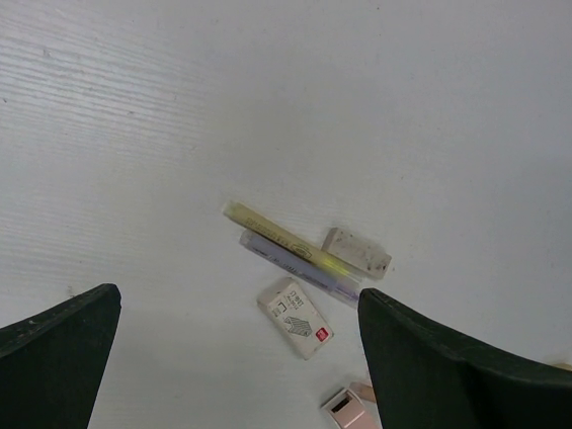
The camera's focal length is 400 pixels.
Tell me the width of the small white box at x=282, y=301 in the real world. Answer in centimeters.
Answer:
3 cm
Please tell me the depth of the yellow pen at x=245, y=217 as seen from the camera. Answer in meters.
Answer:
0.27 m
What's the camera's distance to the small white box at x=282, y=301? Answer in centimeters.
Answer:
28 cm
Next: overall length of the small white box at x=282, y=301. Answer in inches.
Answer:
2 in
